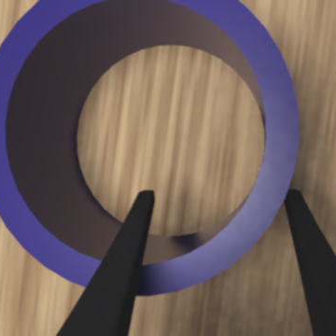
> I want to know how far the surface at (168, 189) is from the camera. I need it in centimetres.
16.6 centimetres
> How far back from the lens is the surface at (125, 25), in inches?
5.5 inches
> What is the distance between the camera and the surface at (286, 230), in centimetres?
15.6 centimetres
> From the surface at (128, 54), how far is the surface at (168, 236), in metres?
0.074 metres
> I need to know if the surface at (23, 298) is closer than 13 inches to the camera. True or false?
true
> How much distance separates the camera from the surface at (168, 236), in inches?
6.5 inches
